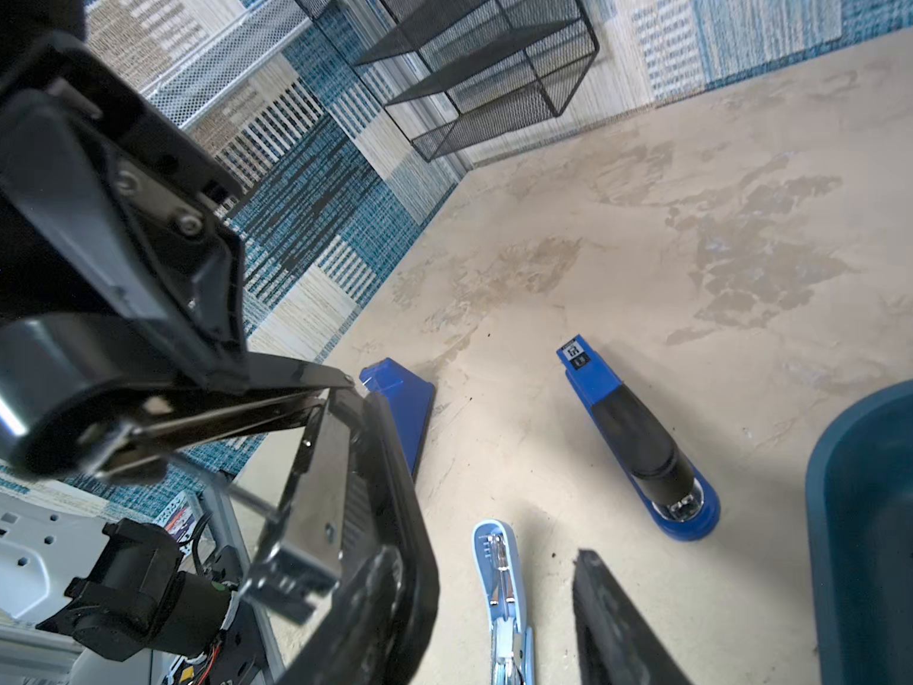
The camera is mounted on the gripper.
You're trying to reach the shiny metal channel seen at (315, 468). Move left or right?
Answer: Left!
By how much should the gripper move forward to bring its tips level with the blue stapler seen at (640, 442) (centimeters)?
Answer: Roughly 10.5 centimeters.
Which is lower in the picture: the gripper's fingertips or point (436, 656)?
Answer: In the picture, point (436, 656) appears lower than the gripper's fingertips.
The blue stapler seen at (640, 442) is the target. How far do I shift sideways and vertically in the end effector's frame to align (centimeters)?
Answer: The gripper should go 8.5 centimeters to the right and 4.8 centimeters down.
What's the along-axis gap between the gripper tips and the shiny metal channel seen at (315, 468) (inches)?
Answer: Roughly 1.0 inches ahead of the tips.
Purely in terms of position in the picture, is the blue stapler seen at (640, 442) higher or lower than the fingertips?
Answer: The blue stapler seen at (640, 442) is higher in the picture.
